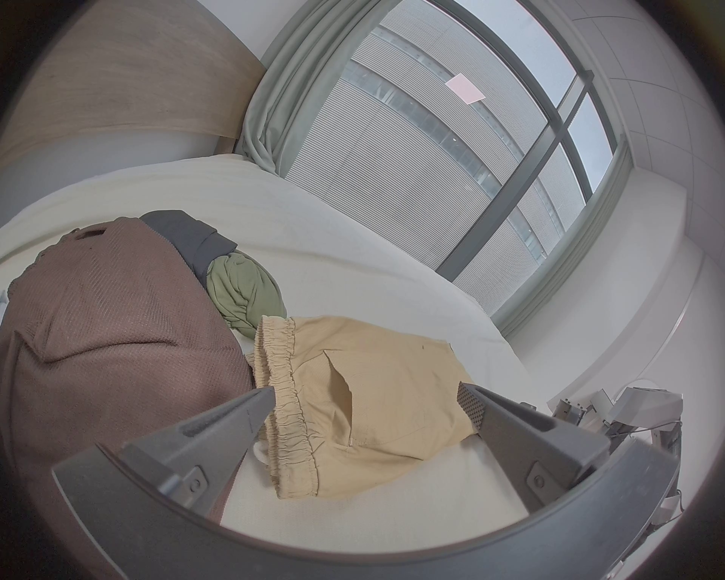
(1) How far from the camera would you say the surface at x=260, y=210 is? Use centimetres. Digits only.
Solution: 46.2
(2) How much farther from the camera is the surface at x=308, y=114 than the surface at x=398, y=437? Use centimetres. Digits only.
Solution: 55.2
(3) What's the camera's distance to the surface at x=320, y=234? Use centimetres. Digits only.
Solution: 57.1
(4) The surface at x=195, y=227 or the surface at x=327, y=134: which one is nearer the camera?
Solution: surface at x=195, y=227
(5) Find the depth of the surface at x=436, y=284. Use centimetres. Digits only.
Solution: 99.8
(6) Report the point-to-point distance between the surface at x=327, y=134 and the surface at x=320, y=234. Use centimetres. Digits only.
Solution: 76.6
